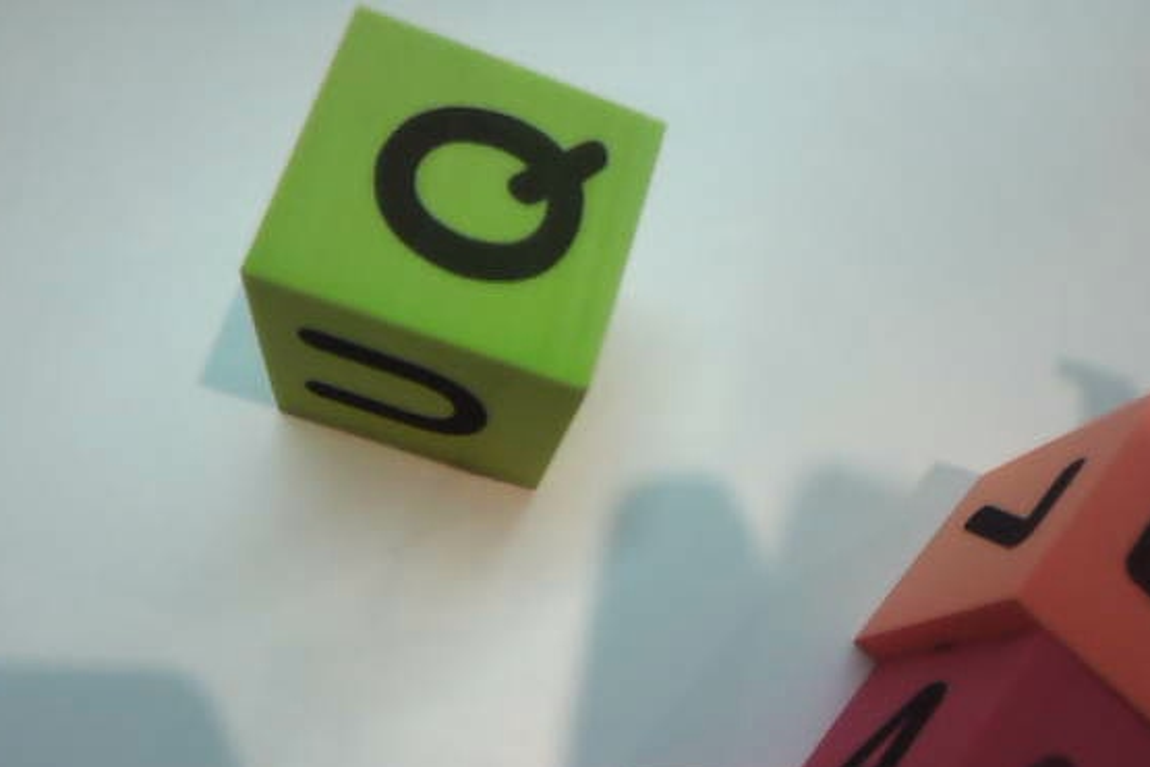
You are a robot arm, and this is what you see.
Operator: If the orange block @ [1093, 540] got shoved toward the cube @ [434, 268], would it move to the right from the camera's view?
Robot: No
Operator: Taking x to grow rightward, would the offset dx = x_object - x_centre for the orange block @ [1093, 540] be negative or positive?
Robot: Positive
